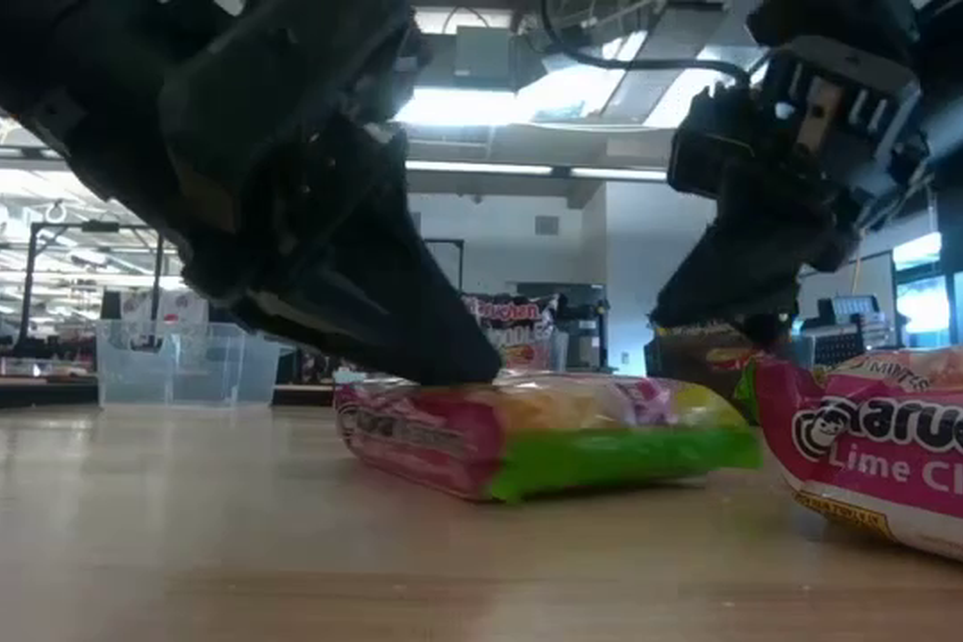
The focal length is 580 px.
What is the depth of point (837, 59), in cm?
23.1
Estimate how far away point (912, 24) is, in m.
0.295
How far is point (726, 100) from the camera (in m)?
0.307
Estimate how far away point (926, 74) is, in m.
0.310
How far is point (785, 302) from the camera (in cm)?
30.3
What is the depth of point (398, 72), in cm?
13.5
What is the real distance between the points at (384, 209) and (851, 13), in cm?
28.6
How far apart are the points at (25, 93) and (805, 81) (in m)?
0.275
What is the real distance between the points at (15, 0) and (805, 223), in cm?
30.2
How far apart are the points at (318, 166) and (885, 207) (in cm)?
29.3
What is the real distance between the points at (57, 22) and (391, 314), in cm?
11.8
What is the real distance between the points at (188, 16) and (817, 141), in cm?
25.2
